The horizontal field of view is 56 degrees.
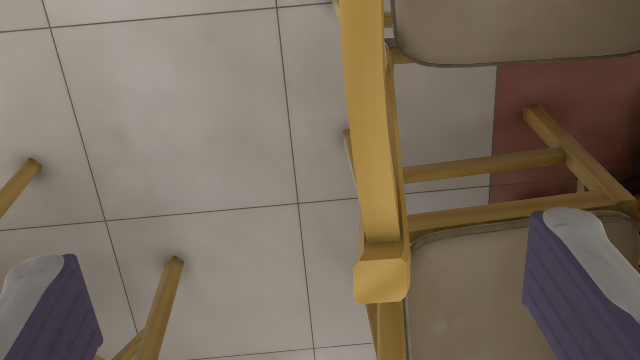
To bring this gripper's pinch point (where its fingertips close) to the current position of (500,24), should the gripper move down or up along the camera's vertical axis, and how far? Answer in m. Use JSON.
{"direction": "up", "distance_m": 0.218}

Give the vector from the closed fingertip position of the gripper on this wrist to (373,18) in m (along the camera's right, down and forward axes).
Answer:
(0.031, -0.107, 0.186)

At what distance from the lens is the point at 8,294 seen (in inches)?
4.60

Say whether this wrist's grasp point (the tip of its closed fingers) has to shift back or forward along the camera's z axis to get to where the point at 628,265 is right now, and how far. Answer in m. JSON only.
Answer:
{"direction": "back", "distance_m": 0.024}

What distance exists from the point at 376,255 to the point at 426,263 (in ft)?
1.892

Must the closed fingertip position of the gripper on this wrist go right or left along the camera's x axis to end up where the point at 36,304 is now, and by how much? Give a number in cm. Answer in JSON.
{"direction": "left", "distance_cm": 5.1}

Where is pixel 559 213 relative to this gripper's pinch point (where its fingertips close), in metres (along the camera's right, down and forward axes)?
(0.052, -0.014, -0.010)

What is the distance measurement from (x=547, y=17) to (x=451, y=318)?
489 mm

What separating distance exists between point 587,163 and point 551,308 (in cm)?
103.4

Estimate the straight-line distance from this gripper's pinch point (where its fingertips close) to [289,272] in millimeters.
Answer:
1381

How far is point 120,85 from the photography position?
125.6 cm

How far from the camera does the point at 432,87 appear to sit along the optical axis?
50.82 inches

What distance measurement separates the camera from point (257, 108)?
4.245 ft

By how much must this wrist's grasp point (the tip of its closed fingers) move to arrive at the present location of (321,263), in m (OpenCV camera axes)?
(0.006, 0.185, 1.355)

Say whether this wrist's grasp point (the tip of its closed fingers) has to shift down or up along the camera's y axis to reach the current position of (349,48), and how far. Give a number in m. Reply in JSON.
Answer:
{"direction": "up", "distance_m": 0.093}

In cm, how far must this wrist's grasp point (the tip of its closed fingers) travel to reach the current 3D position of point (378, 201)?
24.6

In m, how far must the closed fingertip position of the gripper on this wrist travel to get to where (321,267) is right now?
1.375

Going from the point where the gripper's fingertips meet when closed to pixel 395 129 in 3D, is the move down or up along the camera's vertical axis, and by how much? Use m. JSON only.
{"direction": "up", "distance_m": 0.068}

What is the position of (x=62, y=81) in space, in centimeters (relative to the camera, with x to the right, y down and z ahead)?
(-53.1, -20.3, 124.6)

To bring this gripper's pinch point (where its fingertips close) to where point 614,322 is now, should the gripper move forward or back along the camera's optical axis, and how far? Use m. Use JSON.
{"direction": "back", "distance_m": 0.037}
